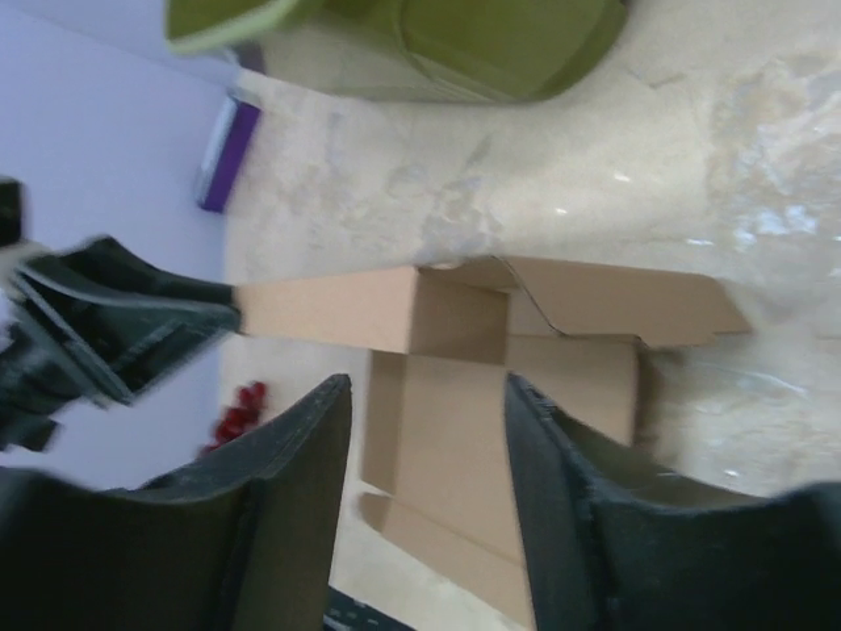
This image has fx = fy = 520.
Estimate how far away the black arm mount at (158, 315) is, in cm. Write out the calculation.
Actual size ≈ 12.6 cm
Edge pixels: (13, 315), (239, 315)
Size in pixels = 239 - 13 = 226 px
Depth = focal length · actual size / size in pixels = 520 · 12.6 / 226 = 29.0 cm
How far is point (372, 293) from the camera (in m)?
0.191
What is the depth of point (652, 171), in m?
0.255
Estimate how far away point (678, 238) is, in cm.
24.2
